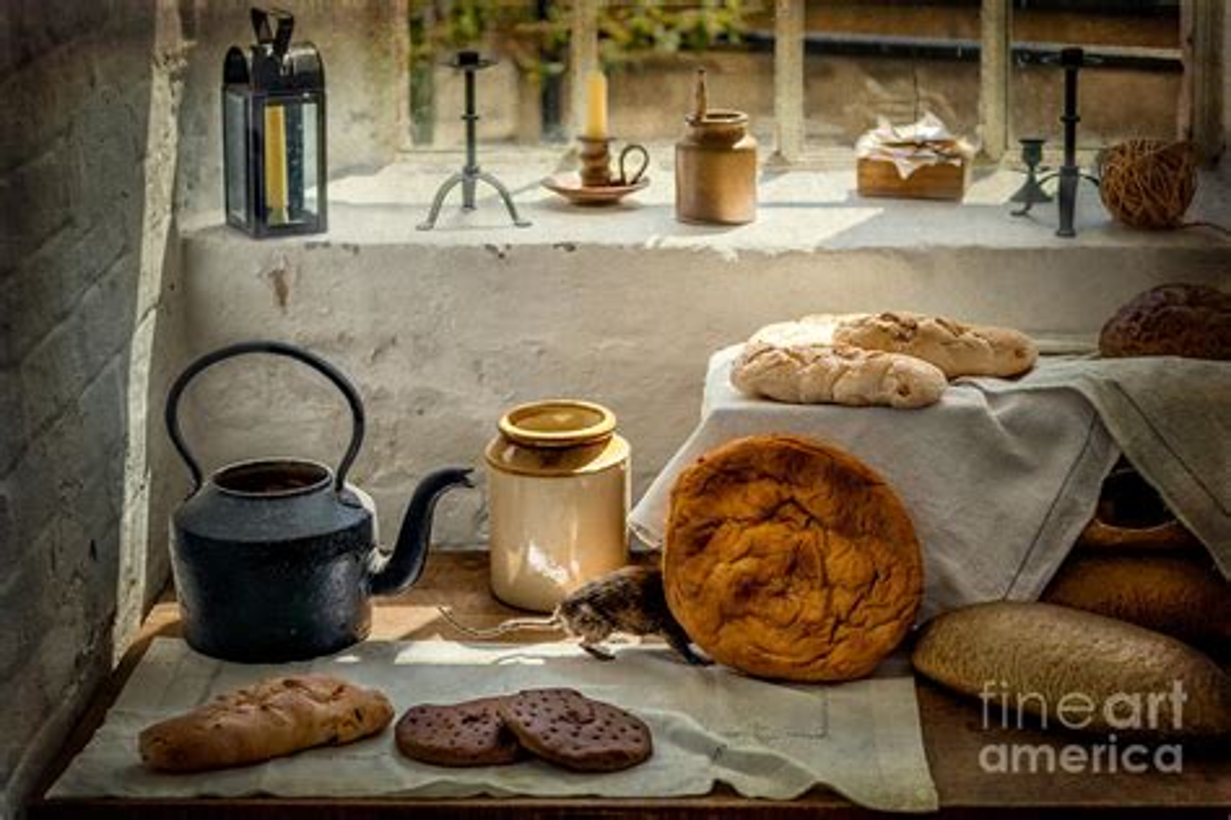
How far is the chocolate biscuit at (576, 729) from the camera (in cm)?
318.0
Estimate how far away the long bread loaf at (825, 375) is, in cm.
349.8
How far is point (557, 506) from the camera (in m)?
3.68
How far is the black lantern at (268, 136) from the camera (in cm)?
389.6
